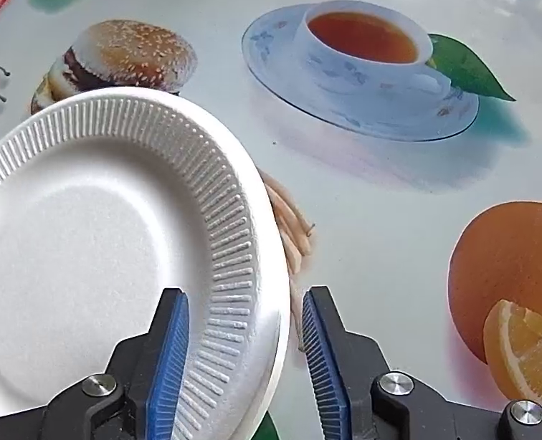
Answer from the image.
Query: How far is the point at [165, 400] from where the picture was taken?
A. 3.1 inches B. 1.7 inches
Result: A
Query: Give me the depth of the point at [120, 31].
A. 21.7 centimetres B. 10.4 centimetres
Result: A
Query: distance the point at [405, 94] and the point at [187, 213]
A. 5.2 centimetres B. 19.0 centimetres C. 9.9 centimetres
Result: C
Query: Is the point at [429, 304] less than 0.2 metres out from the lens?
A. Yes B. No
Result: A
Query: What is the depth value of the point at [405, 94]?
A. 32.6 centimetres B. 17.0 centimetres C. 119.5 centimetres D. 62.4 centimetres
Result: B
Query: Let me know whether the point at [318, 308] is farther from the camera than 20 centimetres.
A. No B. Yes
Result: A
